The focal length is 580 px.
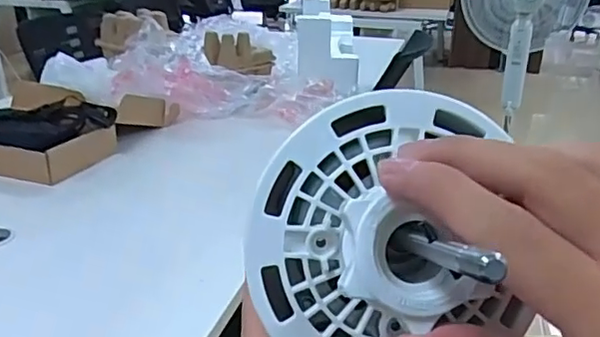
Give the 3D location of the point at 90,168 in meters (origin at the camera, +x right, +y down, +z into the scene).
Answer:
(-0.447, 0.000, 1.258)

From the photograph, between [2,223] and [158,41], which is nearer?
[2,223]

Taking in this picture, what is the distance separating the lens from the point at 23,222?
1268 mm

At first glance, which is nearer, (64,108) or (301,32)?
(64,108)

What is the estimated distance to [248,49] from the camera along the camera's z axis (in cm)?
166.3

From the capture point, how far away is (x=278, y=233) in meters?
0.21

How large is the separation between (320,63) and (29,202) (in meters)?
0.85

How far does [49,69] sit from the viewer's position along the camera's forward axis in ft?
5.08

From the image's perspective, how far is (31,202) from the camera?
126.7 centimetres

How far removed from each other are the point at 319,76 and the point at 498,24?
0.98 m

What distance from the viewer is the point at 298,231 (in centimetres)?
21.5

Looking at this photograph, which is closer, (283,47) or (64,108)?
(64,108)

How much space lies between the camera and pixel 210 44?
161.6 cm

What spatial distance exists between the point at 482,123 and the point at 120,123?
1.17 metres

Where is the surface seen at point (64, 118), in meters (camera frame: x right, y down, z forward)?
(-0.520, -0.111, 1.309)

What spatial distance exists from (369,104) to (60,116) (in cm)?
122.7

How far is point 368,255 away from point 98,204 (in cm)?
122.7

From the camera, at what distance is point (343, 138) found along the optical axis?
8.52 inches

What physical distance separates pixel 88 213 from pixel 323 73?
0.75m

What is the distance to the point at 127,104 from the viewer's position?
1.31 metres

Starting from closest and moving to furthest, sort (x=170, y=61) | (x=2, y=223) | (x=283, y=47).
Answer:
(x=2, y=223), (x=170, y=61), (x=283, y=47)

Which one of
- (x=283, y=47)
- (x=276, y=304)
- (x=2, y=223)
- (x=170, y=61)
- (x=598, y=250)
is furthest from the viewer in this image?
(x=283, y=47)

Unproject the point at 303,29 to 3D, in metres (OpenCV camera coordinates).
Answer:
(0.012, -0.389, 1.644)
